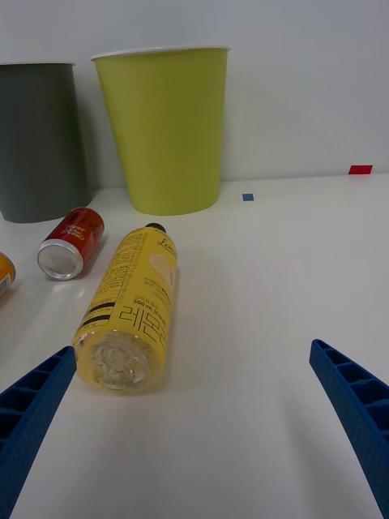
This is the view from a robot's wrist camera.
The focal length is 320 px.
Does a 10 cm opening suffice to grasp the red can across its width? -> Yes.
Can you see whether the yellow bottle or the red can is farther from the camera? Reply in plain English. -> Comparing the red can and the yellow bottle, the more distant object is the red can.
